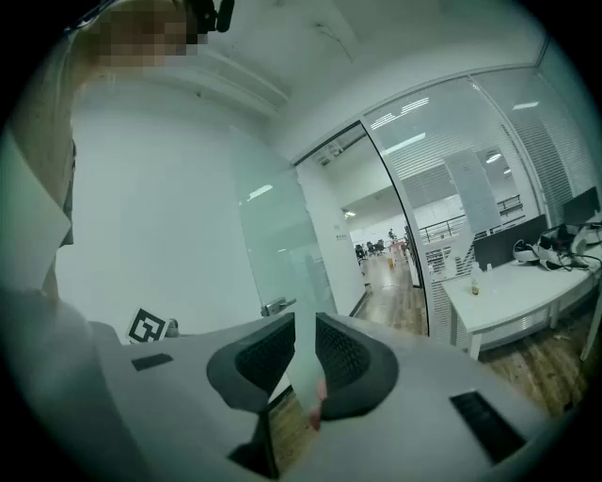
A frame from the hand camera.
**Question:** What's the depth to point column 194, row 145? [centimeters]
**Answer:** Looks like 65.1 cm.

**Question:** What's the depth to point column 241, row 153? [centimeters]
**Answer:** Looks like 89.8 cm.

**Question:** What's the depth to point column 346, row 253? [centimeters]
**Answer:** Looks like 266.0 cm.

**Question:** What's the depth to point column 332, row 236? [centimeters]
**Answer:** Looks like 236.8 cm.

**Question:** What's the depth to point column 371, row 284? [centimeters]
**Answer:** Looks like 337.8 cm.

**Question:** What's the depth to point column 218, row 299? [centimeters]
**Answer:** Looks like 57.0 cm.

